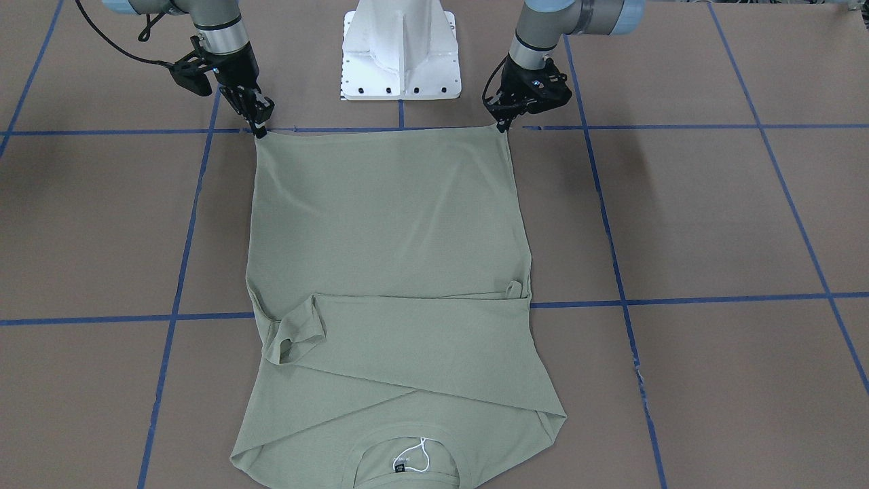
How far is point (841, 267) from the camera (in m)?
0.916
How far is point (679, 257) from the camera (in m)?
0.899
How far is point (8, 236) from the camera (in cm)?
85.1
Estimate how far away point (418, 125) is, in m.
1.011
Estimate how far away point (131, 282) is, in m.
0.835
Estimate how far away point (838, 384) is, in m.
0.814
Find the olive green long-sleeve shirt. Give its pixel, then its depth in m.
(389, 290), 0.842 m
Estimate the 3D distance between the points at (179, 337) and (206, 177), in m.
0.319
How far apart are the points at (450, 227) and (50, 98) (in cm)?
88.5
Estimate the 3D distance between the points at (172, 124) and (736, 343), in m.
1.174
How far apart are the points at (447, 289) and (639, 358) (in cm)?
35.4
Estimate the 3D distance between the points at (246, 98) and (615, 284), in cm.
75.6
